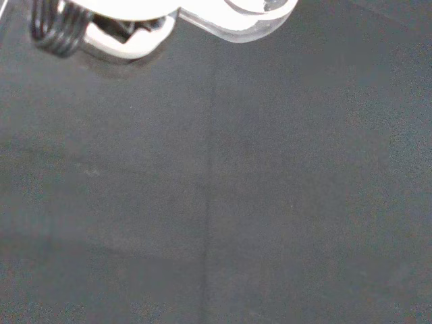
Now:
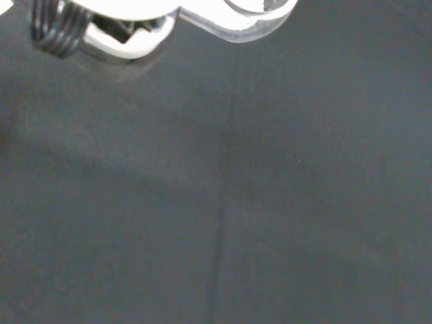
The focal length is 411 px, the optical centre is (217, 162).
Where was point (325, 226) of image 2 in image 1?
[325, 278]
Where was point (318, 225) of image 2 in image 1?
[317, 278]
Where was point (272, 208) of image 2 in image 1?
[261, 266]
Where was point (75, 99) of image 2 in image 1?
[28, 174]
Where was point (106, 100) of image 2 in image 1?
[63, 170]
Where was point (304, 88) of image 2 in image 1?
[291, 122]
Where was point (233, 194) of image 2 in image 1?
[215, 256]
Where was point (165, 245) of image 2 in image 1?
out of view
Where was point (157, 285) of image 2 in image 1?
out of view
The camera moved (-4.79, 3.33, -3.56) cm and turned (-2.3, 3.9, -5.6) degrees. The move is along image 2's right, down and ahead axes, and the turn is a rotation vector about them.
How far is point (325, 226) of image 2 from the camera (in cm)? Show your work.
Same point in image 1: (325, 278)
Lens distortion: small
Corrected for the turn = (325, 278) rotated by (2.3, -3.9, 5.6) degrees = (284, 267)
Disparity in x = 284 - 325 = -41 px
Pixels from centre = 284 - 217 = 67 px
Depth = (focal length * move right - pixels from centre * move ahead) / disparity = (411 * (-4.79) - 67 * (-3.56)) / (-41) = (-1968.69 - (-238.52)) / (-41) = -1730.17 / (-41) = 42.2 cm
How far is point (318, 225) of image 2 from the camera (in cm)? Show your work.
Same point in image 1: (317, 278)
Lens distortion: small
Corrected for the turn = (317, 278) rotated by (2.3, -3.9, 5.6) degrees = (276, 267)
Disparity in x = 276 - 318 = -42 px
Pixels from centre = 276 - 217 = 59 px
Depth = (focal length * move right - pixels from centre * move ahead) / disparity = (411 * (-4.79) - 59 * (-3.56)) / (-42) = (-1968.69 - (-210.04)) / (-42) = -1758.65 / (-42) = 41.9 cm
